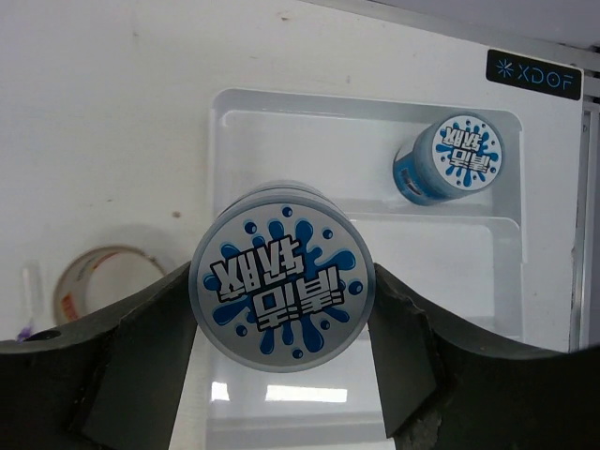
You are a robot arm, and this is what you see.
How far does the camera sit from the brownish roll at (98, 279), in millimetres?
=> Approximately 299 mm.
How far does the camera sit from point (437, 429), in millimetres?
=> Approximately 75 mm.
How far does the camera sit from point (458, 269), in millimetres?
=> Approximately 343 mm.
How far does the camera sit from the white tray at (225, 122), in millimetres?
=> Approximately 321 mm.
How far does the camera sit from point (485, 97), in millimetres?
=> Approximately 366 mm.
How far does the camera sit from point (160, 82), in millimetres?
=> Approximately 317 mm.
